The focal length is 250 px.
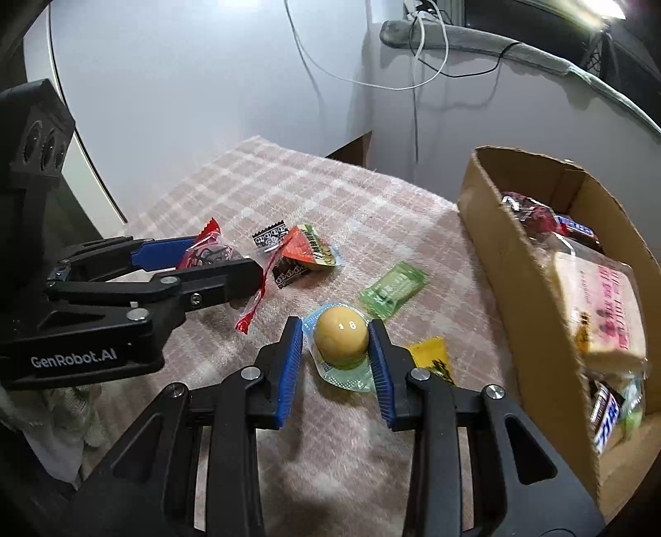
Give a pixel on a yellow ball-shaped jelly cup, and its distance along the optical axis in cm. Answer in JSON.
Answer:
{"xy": [341, 336], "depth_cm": 11.2}

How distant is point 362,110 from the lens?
1.851 feet

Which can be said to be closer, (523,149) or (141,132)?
(141,132)

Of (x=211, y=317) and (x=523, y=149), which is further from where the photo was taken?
(x=523, y=149)

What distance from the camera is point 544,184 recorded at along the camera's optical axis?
6.90 inches

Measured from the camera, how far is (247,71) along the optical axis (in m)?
0.298

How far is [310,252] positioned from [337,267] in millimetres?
25

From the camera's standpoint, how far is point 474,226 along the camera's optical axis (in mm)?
168

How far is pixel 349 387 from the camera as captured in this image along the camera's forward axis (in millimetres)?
117

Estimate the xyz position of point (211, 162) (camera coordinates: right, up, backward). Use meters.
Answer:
(-0.171, 0.139, -0.314)

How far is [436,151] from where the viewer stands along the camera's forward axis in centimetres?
55.4

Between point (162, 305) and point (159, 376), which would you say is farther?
point (159, 376)

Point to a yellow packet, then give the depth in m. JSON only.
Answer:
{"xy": [432, 353], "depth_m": 0.127}

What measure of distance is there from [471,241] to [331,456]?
17.9 centimetres

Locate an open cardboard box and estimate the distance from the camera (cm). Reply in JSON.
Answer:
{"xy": [495, 231], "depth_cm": 13.1}

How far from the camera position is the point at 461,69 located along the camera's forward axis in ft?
1.210

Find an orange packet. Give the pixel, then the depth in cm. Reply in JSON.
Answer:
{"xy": [306, 248], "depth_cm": 16.3}

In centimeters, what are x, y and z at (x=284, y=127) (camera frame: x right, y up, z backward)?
(-8.7, 24.6, -41.8)

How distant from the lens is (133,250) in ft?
0.404

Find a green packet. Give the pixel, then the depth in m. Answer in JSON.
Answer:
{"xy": [391, 285], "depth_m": 0.160}

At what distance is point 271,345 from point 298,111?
0.454 m

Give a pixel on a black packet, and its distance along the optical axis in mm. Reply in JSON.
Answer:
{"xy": [289, 272], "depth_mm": 176}

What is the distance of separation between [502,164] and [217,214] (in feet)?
0.876
